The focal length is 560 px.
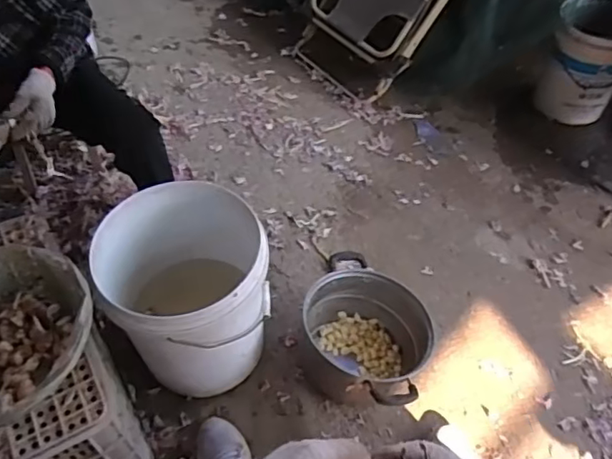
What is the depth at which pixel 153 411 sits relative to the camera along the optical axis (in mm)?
1314

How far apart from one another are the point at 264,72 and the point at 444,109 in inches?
34.34

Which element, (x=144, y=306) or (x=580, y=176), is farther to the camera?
(x=580, y=176)

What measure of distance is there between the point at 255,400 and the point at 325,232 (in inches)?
25.04

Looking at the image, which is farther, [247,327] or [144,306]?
[144,306]

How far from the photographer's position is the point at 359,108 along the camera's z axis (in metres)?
2.50

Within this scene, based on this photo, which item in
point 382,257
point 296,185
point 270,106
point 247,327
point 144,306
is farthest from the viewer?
point 270,106

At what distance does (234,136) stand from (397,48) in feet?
2.73

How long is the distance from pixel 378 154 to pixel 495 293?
2.489ft

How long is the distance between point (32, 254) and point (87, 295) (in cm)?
16.6

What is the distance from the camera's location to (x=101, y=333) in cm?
137.2

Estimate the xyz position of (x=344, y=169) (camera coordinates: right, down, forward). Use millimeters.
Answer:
(144, -223, 2101)

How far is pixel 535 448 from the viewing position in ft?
4.45

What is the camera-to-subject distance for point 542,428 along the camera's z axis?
4.604 feet

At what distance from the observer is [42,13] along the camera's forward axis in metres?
1.29

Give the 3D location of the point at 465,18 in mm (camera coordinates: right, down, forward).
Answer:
(678, -903, 2433)

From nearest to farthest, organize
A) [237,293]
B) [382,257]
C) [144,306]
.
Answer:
[237,293], [144,306], [382,257]

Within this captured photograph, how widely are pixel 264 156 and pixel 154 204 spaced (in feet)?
3.04

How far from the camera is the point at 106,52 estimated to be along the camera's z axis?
8.266 ft

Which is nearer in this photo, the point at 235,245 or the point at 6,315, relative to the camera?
the point at 6,315

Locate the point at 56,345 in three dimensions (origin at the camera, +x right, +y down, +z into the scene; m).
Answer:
(-0.458, 0.213, 1.010)

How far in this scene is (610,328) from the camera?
5.659ft

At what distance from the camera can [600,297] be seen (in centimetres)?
183.5
